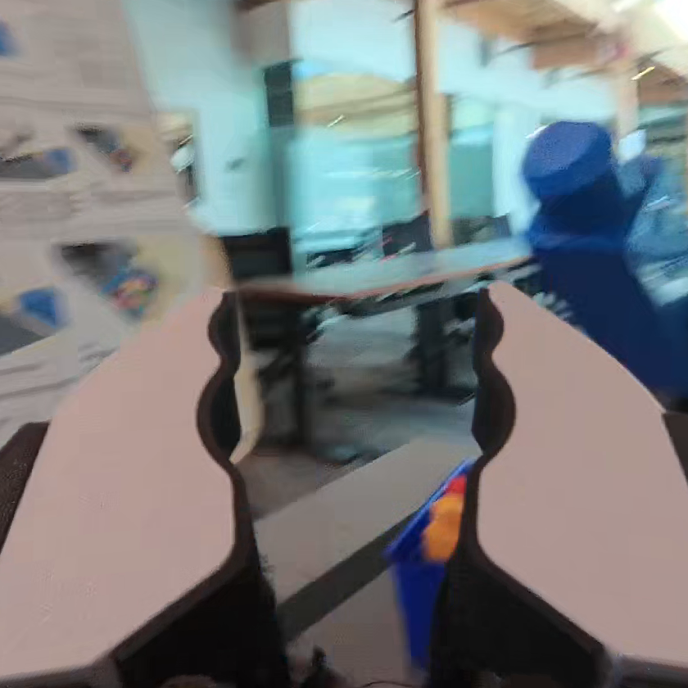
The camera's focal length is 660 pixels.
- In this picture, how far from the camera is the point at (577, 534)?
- 74mm
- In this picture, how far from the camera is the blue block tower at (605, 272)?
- 187mm
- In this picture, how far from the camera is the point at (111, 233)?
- 534mm
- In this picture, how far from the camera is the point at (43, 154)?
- 508mm
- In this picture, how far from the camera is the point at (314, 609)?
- 615mm
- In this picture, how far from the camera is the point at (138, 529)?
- 77mm
